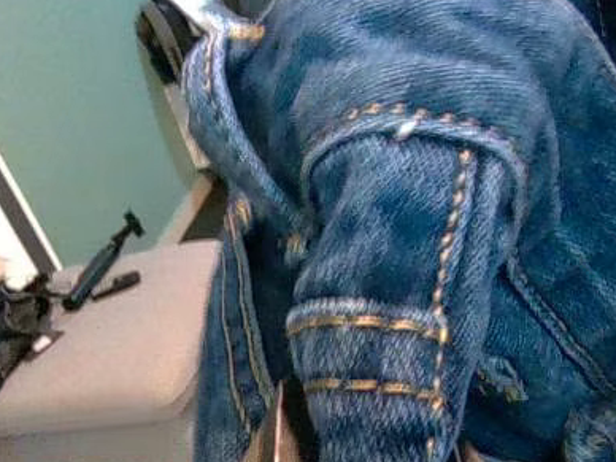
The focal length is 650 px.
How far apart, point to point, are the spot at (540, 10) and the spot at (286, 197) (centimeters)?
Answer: 4.8 cm.
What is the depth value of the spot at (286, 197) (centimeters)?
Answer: 10.3 cm.
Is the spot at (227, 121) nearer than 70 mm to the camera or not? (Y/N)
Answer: N.
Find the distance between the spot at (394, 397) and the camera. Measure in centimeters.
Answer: 7.3 cm.
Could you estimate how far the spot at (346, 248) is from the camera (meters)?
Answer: 0.080 m.
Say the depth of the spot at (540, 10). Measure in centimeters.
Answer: 10.1 cm.
